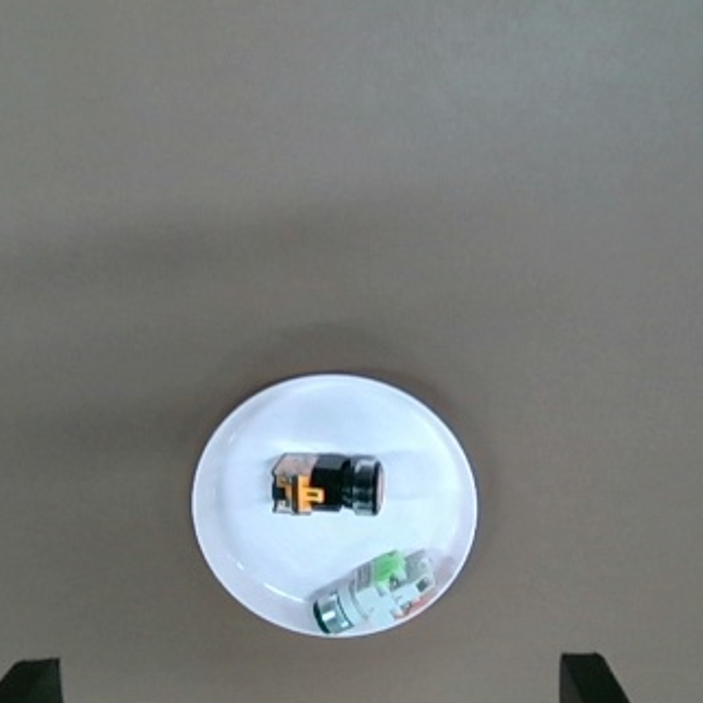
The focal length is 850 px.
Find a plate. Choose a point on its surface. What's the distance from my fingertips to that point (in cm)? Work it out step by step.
Where the fingertips would meet: at (310, 671), depth ~ 16.4 cm
Plate: at (277, 558), depth ~ 56.7 cm
Forward = object depth - fingertip depth = 56.7 - 16.4 = 40.3 cm
Right of the fingertips ~ -4.8 cm
Down from the fingertips ~ 7.0 cm
Distance = sqrt(forward**2 + right**2 + down**2) = sqrt(40.3**2 + (-4.8)**2 + 7.0**2) = 41.2 cm
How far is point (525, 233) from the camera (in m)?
0.512
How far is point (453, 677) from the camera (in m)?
0.596
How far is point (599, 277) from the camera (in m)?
0.518
